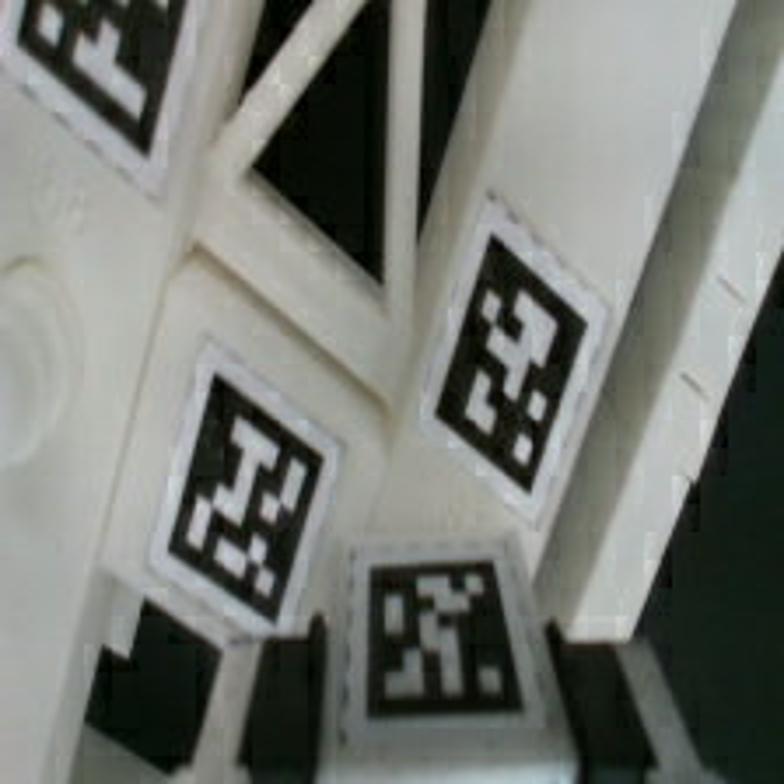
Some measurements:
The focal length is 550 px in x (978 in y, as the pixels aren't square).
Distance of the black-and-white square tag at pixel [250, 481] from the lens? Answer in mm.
96 mm
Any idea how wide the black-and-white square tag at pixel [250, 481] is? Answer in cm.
2.6 cm
